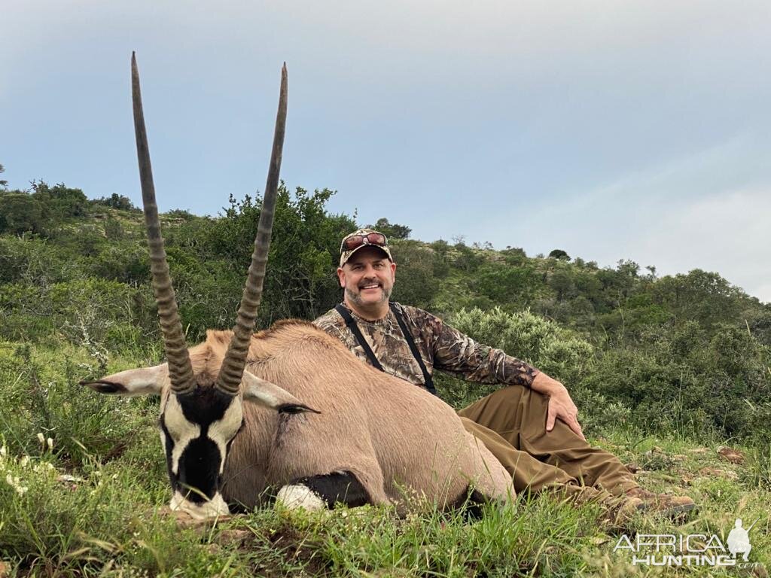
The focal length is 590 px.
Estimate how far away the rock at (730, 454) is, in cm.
753.9
